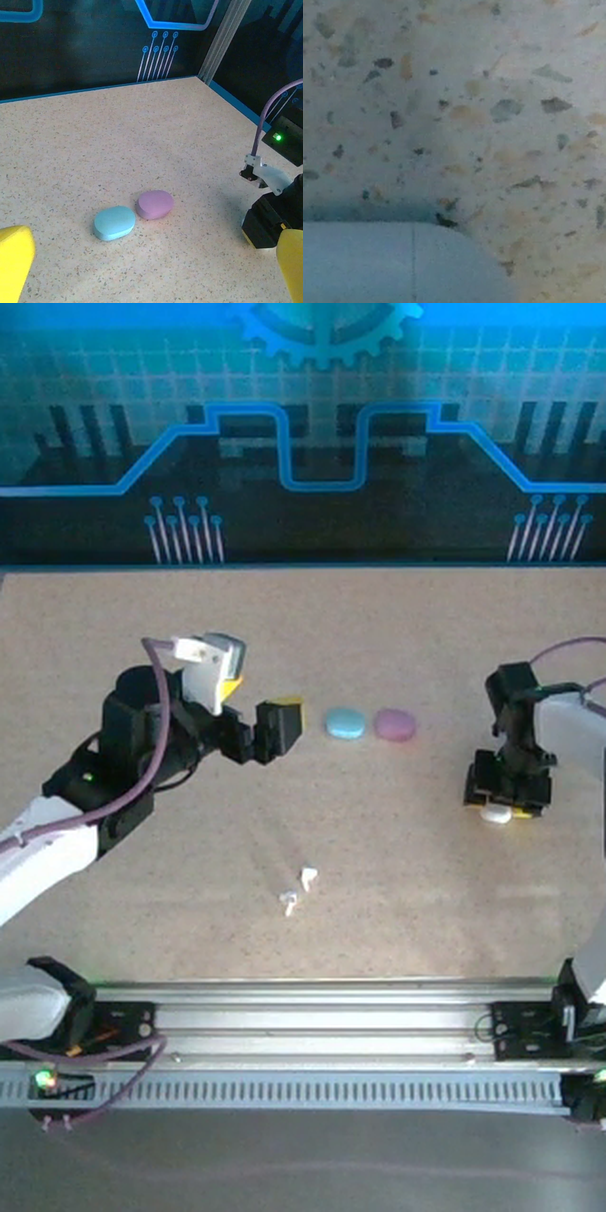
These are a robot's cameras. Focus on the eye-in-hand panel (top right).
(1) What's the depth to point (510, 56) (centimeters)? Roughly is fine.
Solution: roughly 7 centimeters
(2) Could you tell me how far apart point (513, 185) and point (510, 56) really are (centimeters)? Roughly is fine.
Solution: roughly 2 centimeters
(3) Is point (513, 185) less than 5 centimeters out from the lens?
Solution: no
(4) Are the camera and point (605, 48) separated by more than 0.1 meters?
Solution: no
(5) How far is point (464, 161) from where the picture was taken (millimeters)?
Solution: roughly 78 millimeters
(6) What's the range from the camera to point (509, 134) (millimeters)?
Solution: roughly 77 millimeters
